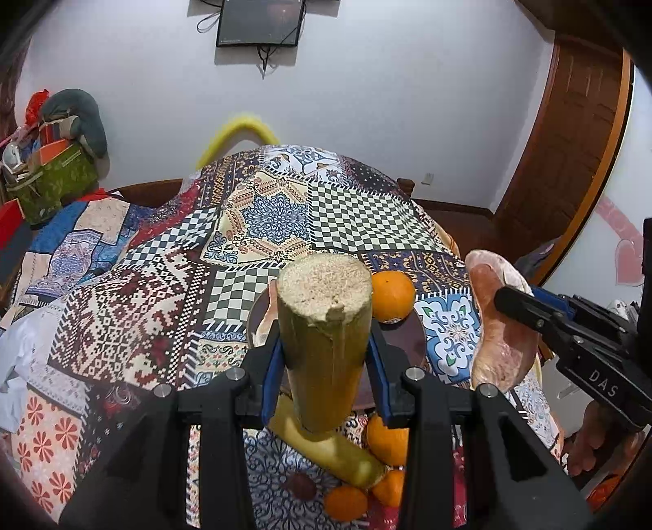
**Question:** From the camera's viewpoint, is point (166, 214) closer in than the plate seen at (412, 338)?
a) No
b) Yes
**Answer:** a) No

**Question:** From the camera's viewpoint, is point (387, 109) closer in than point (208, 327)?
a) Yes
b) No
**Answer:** b) No

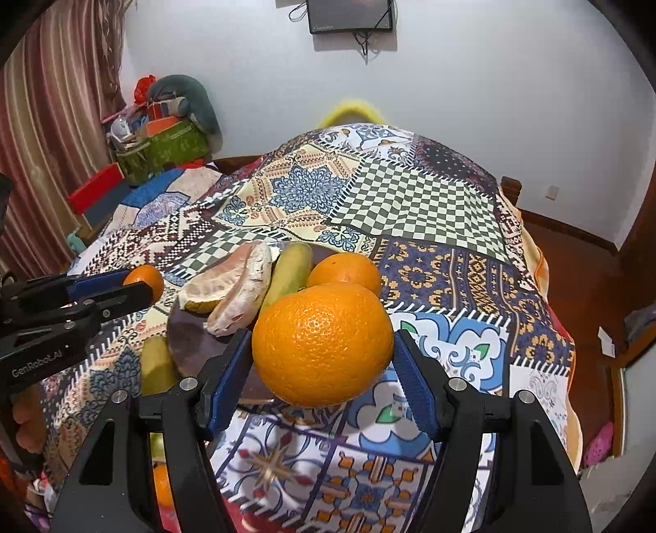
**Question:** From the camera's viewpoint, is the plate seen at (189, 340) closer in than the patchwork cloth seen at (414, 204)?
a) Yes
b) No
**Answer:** a) Yes

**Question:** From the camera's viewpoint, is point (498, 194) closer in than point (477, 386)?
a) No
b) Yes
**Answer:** a) No

